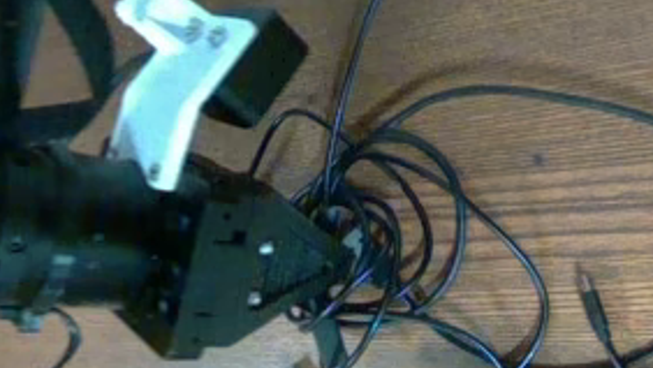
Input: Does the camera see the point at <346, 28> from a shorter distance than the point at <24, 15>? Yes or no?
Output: no
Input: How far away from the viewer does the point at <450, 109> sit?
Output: 341 mm
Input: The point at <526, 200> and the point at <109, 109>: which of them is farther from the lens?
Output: the point at <109, 109>
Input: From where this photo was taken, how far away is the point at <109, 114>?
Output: 465 mm
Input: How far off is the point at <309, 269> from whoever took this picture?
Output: 317 mm
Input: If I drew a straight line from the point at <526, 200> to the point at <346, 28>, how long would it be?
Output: 125 mm
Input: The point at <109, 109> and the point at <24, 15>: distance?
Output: 247 mm
